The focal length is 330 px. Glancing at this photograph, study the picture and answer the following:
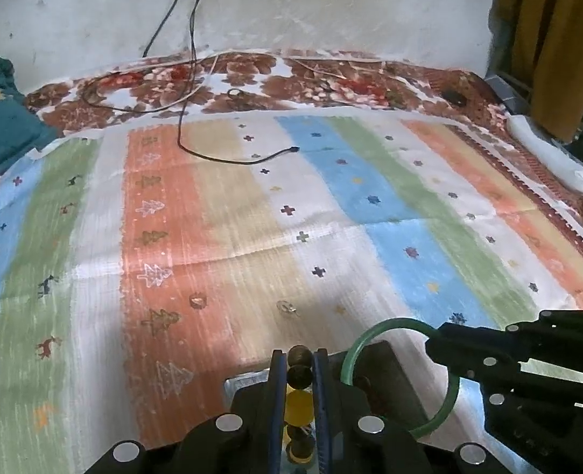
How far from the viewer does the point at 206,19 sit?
81.8 centimetres

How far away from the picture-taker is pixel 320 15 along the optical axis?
903 millimetres

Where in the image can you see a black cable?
[233, 162]

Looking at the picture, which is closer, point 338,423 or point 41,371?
point 338,423

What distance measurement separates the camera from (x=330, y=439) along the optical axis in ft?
0.23

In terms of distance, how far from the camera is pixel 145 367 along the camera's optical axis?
27.0 centimetres

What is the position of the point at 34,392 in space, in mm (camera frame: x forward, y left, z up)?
(227, 259, -143)

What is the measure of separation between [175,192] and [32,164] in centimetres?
35.0

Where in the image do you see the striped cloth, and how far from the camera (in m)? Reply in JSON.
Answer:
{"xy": [346, 227], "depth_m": 0.454}

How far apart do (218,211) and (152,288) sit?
0.15 meters

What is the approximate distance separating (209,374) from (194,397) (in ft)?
0.09

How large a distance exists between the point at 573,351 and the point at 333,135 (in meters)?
0.63

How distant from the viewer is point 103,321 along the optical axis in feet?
0.99

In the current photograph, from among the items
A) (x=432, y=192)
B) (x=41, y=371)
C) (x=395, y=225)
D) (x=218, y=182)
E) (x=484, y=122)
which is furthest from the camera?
(x=484, y=122)

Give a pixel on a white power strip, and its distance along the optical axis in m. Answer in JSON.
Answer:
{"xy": [556, 157], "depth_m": 0.795}

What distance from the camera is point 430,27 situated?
996 mm

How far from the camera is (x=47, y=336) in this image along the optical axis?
27.6 centimetres

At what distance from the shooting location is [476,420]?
25.5 centimetres

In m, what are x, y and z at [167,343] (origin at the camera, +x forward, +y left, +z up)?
(0.294, 0.121, -0.101)
